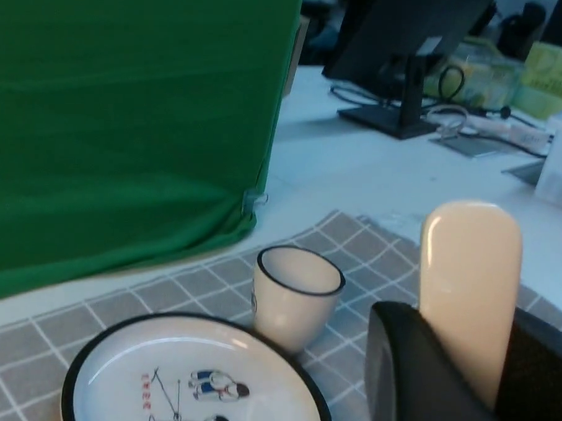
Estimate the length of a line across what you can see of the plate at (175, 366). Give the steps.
Real size ≈ 17.7 cm
Edges: (70, 367), (300, 367)
Size in pixels = 300 - 70 = 230 px
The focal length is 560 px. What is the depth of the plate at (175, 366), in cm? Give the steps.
Distance from the camera = focal length × real size / size in pixels = 560 × 17.7 / 230 = 43.1 cm
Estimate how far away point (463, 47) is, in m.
1.572
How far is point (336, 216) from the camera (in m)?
0.729
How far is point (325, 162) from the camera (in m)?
0.970
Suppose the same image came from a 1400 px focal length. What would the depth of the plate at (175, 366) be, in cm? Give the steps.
Distance from the camera = focal length × real size / size in pixels = 1400 × 17.7 / 230 = 107.7 cm
